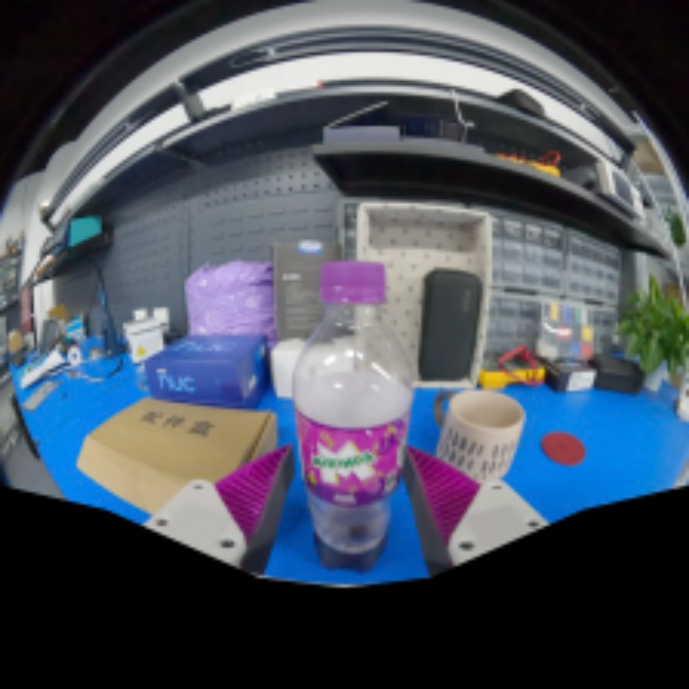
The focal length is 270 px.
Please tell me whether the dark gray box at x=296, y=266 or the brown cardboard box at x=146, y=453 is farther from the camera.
Farther: the dark gray box
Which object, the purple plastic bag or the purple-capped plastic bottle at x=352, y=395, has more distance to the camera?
I think the purple plastic bag.
